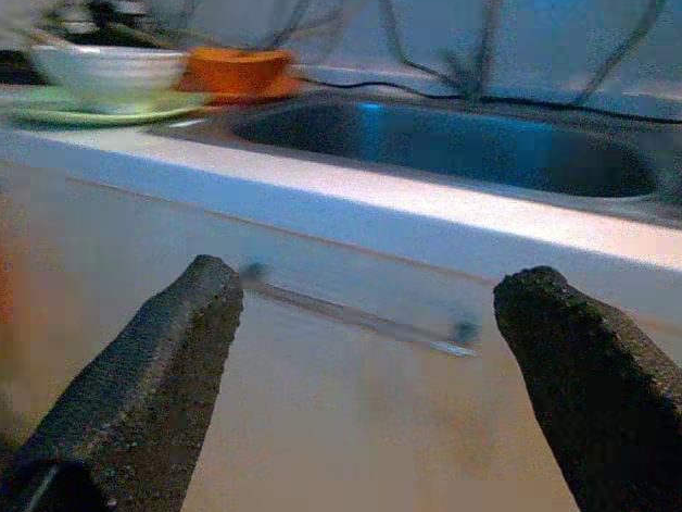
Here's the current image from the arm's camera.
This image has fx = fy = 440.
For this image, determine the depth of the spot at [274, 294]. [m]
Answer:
0.362m
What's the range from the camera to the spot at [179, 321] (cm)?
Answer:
7.2cm
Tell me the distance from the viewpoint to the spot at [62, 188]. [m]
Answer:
0.444m
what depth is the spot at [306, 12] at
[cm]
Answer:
78.5cm
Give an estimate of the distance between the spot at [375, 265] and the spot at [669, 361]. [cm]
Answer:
25.3cm
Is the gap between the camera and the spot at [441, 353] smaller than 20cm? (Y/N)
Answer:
N
